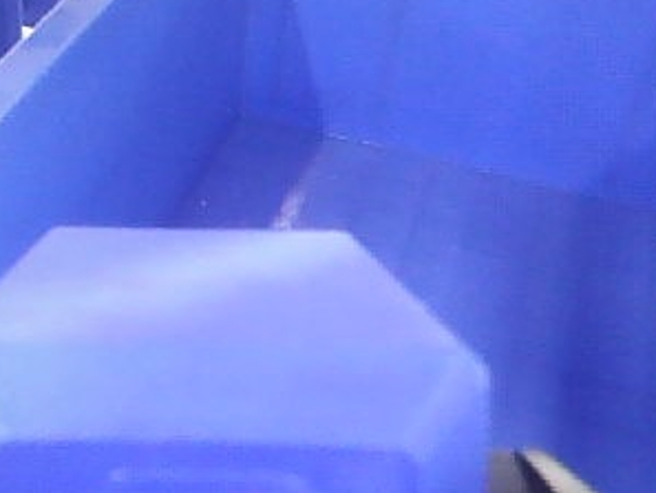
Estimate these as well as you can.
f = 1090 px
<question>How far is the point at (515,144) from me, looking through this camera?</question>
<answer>approx. 0.623m</answer>
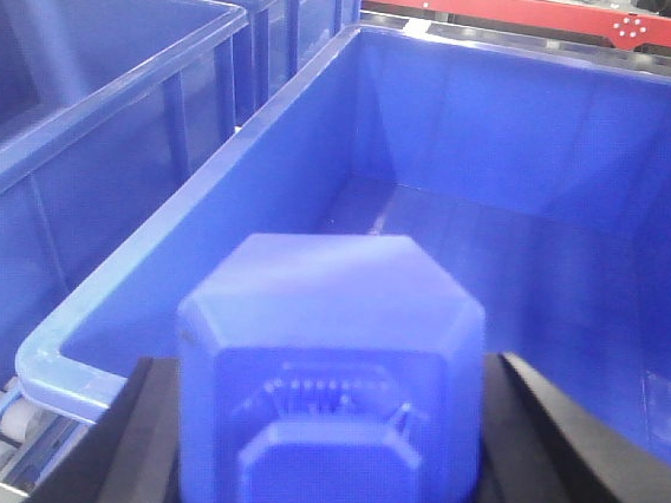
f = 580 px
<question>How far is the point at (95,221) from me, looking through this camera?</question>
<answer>approx. 0.463m</answer>
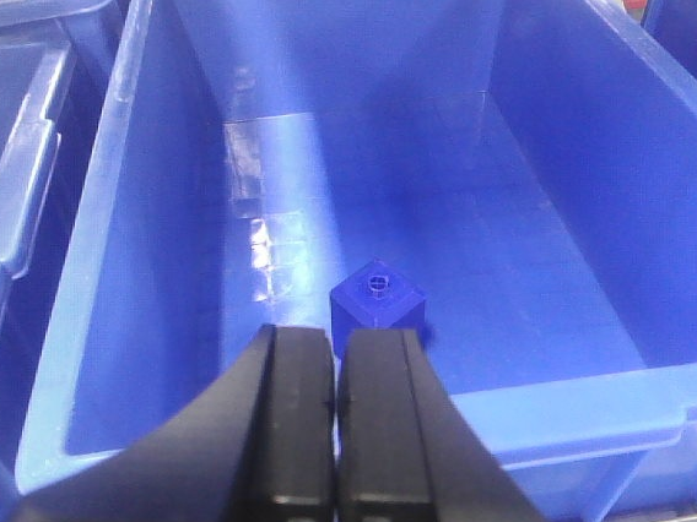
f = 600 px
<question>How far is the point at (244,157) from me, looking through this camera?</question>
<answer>approx. 0.591m</answer>
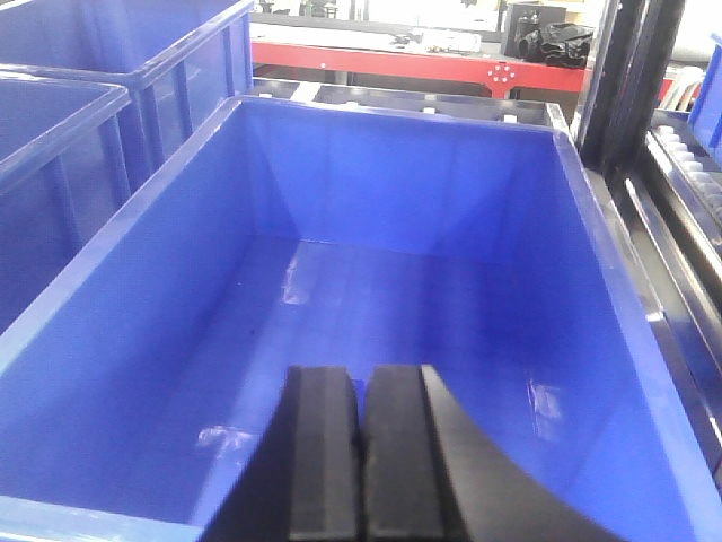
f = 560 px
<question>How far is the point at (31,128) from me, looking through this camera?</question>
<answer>approx. 0.631m</answer>
